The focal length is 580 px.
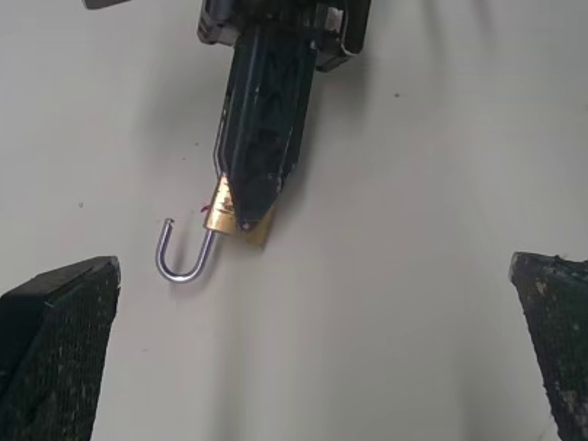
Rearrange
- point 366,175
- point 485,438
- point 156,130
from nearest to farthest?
point 485,438 < point 366,175 < point 156,130

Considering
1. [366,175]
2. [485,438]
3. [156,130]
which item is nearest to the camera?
[485,438]

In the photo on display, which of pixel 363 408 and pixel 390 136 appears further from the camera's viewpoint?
pixel 390 136

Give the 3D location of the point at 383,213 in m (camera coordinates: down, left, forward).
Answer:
(-0.003, -0.036, 0.236)

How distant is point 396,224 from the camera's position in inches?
9.11

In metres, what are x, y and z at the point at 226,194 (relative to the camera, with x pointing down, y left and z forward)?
(-0.010, 0.027, 0.229)

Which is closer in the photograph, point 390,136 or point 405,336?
point 405,336

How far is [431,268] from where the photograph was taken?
21.8cm

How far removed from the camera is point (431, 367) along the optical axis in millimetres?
199

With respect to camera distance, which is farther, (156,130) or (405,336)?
(156,130)

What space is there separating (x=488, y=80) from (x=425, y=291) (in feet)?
0.35

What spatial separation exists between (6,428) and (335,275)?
0.570 ft

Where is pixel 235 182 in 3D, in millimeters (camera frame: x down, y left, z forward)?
(-14, 23, 219)

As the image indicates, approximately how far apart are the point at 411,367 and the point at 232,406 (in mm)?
66

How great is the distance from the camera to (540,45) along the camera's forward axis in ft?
0.87

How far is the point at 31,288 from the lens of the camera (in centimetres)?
7.9

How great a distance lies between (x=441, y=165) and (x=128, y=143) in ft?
0.54

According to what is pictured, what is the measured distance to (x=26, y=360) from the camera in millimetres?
64

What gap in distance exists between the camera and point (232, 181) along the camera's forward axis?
0.720 ft

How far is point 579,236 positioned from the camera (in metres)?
0.21

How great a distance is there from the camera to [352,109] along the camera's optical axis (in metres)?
0.27

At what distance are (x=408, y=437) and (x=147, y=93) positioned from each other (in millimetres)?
230

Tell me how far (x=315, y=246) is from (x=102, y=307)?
0.484ft
